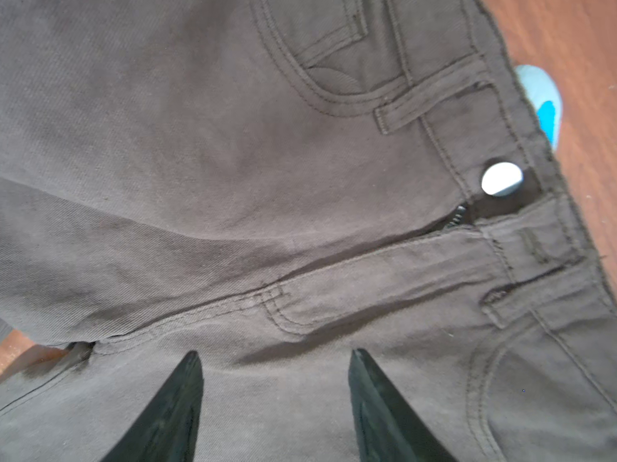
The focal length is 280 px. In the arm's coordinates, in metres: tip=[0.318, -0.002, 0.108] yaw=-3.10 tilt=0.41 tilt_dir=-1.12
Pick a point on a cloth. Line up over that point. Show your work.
Cloth: at (196, 151)
Where the gripper would land: (307, 281)
Error right in the image ≈ -0.061 m
Error up in the image ≈ 0.077 m
Image right, in the arm's axes = (cos(yaw), sin(yaw)) = (cos(-3.10), sin(-3.10)) = (-0.999, -0.042)
Image up, in the arm's axes = (-sin(yaw), cos(yaw)) = (0.042, -0.999)
Move = error right * image right + error up * image up = -0.061 * (-0.999, -0.042) + 0.077 * (0.042, -0.999) = (0.064, -0.074) m
Target = tip + move = (0.318, -0.002) + (0.064, -0.074) = (0.382, -0.076) m
Distance to move = sqrt(0.064^2 + (-0.074)^2) = 0.098 m
Lined up before moving (within 0.02 m)? 0.098 >= 0.02, so no
